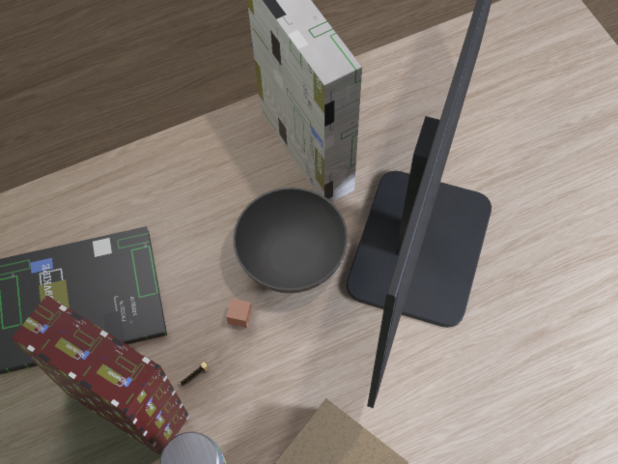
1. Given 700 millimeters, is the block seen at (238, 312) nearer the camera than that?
No
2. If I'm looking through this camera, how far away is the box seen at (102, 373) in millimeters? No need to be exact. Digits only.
901
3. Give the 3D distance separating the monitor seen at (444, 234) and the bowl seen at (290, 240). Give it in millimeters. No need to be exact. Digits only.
224
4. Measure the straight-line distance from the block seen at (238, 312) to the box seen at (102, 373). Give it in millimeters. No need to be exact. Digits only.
271
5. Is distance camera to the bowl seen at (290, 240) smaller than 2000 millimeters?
Yes
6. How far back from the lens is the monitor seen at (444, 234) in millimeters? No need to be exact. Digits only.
1203
